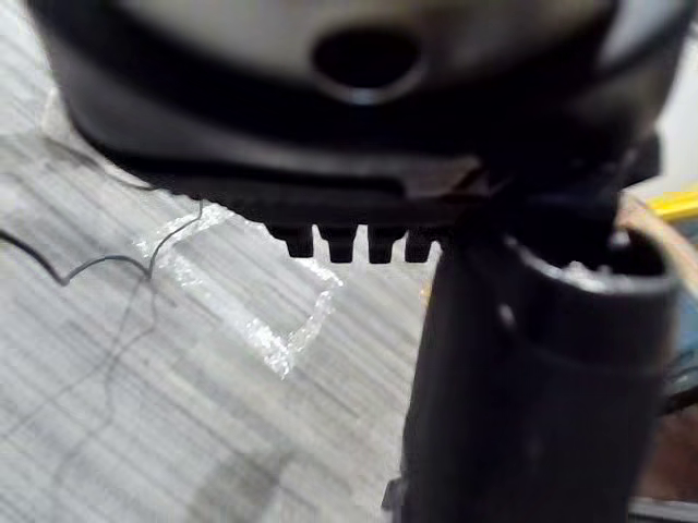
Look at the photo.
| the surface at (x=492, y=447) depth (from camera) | 0.064m |
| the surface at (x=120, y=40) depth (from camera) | 0.041m |
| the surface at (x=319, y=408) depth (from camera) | 0.758m |
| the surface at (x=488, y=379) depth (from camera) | 0.063m |
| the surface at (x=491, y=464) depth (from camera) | 0.065m |
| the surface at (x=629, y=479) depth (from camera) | 0.061m |
